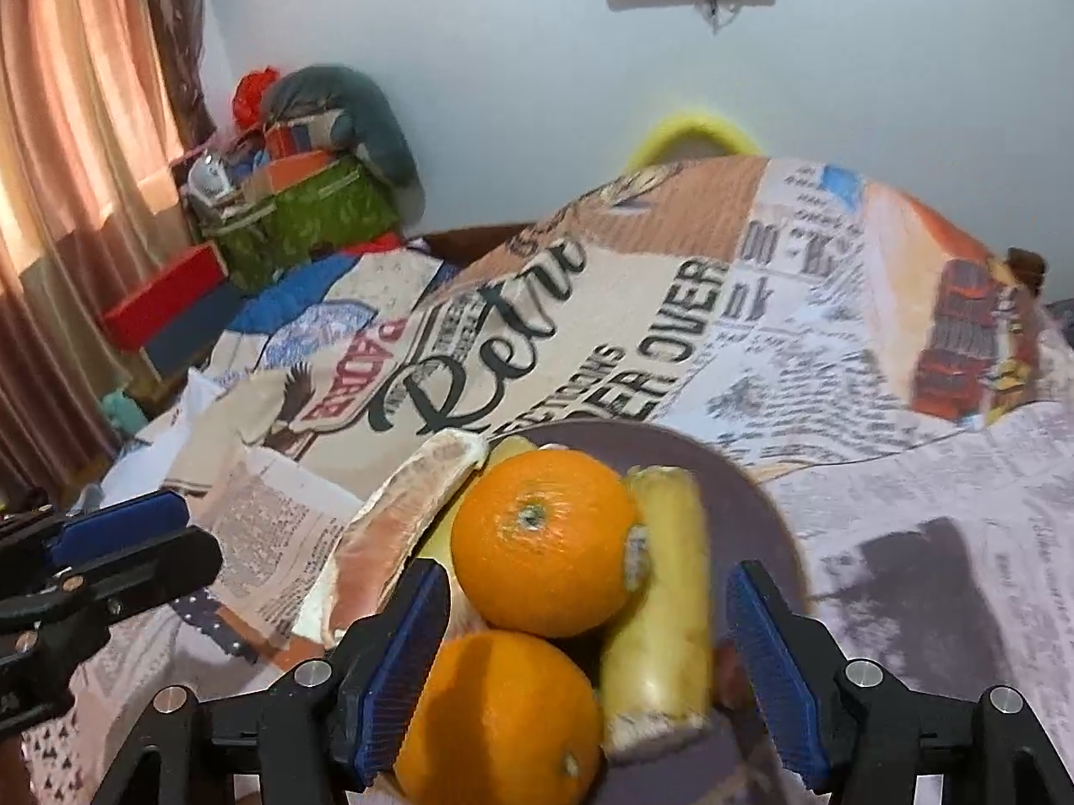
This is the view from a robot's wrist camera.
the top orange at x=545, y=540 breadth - 5.9 centimeters
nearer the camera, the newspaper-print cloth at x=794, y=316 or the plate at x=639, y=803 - the plate
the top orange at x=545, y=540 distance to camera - 14.7 centimeters
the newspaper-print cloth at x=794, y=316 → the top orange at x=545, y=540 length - 31.4 centimeters
